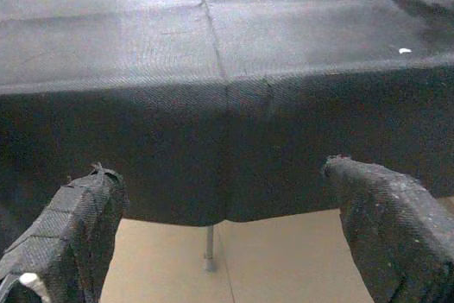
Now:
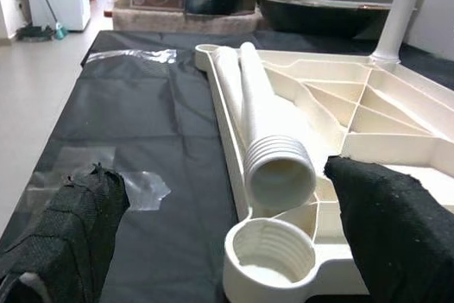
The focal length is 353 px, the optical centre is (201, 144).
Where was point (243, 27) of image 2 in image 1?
out of view
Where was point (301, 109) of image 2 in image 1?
out of view
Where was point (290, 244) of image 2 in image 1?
out of view
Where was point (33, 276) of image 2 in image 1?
on the gripper
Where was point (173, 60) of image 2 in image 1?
out of view
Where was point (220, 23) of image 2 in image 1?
out of view
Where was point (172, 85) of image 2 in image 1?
out of view
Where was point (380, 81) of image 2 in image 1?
out of view
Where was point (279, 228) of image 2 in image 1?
out of view
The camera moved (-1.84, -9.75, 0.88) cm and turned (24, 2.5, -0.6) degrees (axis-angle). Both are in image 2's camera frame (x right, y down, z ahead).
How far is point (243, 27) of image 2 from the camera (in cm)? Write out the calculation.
Same point in image 1: out of view, so can't triangulate
Depth by eye ≈ 119.7 cm
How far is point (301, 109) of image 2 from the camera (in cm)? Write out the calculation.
Same point in image 1: out of view, so can't triangulate
Depth by eye ≈ 48.4 cm
